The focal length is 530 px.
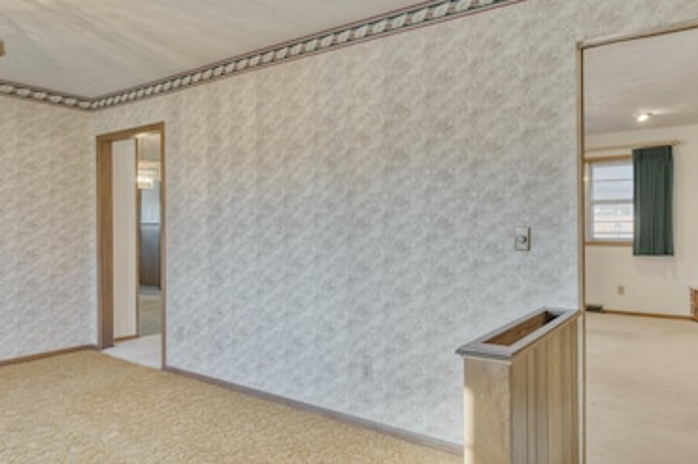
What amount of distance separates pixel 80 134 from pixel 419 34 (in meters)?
3.87

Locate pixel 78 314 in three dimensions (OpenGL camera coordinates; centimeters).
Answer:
(-271, -82, -546)

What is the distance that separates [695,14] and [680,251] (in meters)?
5.55

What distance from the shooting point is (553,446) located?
2.21m

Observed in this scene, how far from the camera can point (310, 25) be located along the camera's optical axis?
3480 millimetres

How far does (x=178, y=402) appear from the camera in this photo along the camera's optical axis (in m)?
3.88

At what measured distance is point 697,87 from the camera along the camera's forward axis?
16.2 ft

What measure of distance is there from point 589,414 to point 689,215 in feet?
14.9

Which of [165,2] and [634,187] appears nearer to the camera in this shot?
[165,2]

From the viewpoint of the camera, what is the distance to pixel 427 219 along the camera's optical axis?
3.15 metres

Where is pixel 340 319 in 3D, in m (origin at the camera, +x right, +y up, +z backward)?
(-0.05, -0.58, -3.55)

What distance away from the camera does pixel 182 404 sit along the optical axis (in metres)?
3.84

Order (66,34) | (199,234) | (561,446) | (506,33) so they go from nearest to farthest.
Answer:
1. (561,446)
2. (506,33)
3. (66,34)
4. (199,234)

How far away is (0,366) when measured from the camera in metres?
4.83

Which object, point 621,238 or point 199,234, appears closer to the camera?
point 199,234

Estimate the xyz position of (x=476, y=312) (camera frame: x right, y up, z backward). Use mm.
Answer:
(720, -447, -2976)

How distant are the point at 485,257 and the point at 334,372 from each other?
1336 mm

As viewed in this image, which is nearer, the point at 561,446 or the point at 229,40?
the point at 561,446

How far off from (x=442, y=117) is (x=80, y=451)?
2.80 metres

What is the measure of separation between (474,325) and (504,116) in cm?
117

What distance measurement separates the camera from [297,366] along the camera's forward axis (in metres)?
3.81

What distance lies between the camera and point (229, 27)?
3.52 meters

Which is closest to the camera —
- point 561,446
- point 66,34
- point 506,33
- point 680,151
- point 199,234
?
point 561,446
